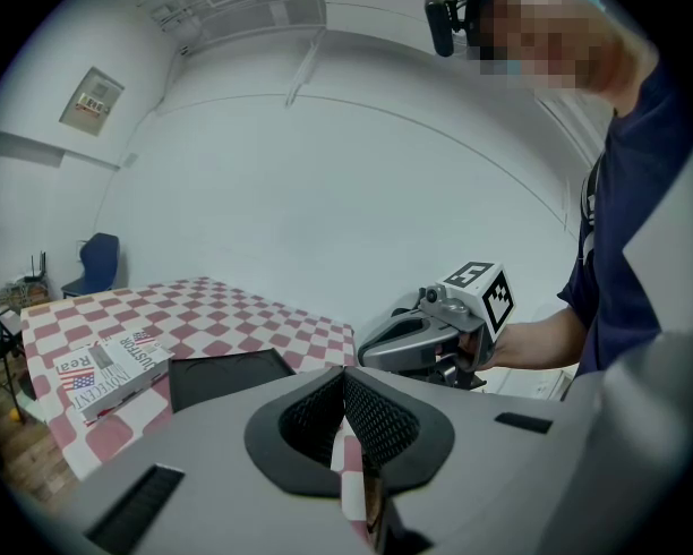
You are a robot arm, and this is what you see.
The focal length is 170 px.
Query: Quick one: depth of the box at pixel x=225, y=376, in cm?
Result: 25.7
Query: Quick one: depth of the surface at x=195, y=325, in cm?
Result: 45.0
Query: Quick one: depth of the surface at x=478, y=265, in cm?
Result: 18.6
